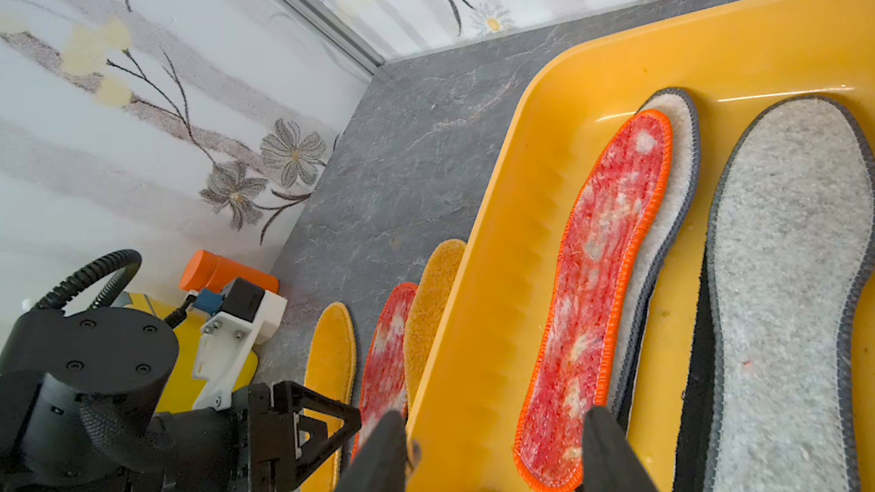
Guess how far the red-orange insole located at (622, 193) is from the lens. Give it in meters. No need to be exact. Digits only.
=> 0.32
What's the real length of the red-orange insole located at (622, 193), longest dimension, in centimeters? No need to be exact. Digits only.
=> 24
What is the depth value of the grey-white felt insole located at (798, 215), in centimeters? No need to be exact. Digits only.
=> 25
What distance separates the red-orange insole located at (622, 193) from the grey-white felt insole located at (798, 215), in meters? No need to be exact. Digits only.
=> 0.10
